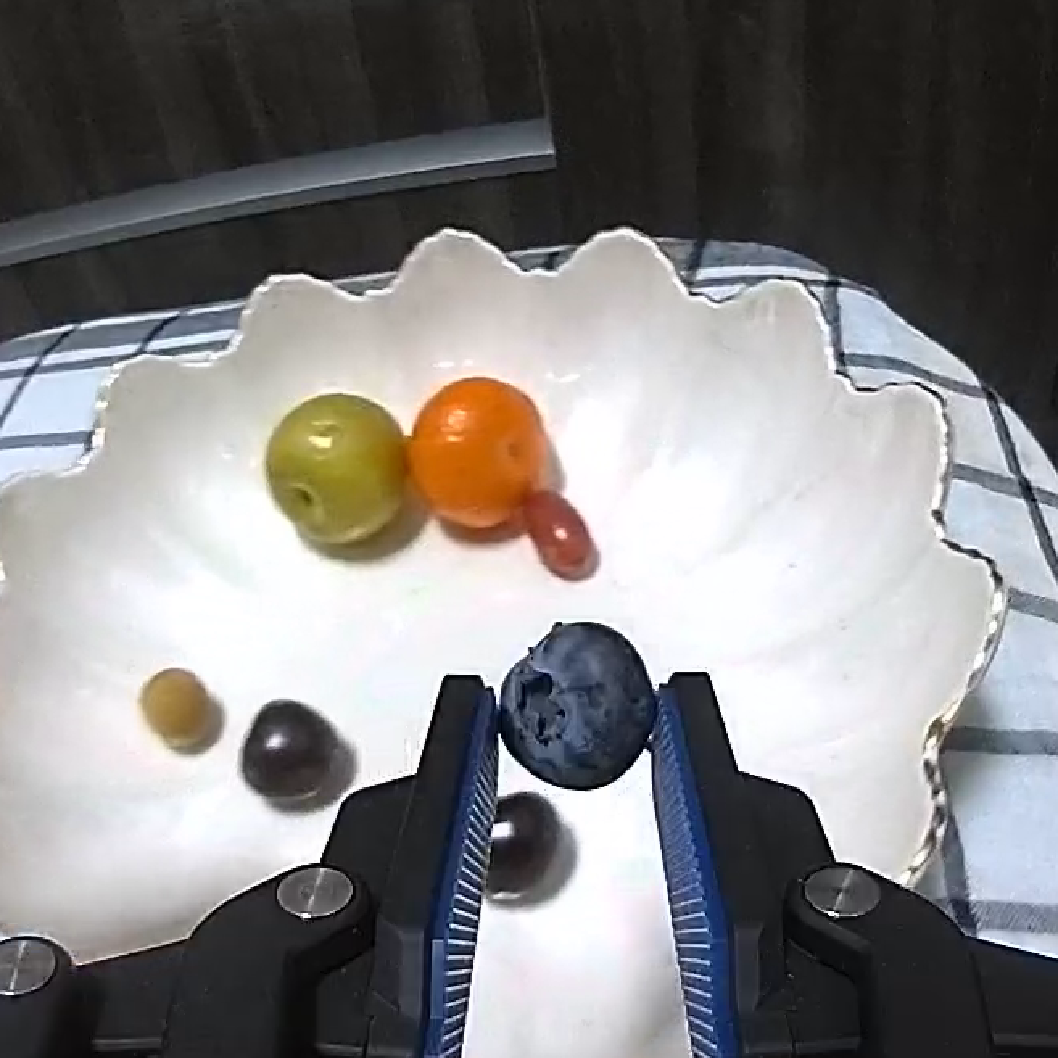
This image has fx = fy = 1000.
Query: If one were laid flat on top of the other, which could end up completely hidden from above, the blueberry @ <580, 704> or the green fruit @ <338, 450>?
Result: The blueberry
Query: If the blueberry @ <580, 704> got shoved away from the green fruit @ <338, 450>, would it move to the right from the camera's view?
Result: Yes
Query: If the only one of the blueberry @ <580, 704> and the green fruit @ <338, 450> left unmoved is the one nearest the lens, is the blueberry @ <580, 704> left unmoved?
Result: Yes
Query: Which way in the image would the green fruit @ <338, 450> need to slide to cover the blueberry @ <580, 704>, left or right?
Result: Right
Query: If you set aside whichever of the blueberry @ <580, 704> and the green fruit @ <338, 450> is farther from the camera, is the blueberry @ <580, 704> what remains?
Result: Yes
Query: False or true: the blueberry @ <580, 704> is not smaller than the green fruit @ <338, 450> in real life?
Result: False
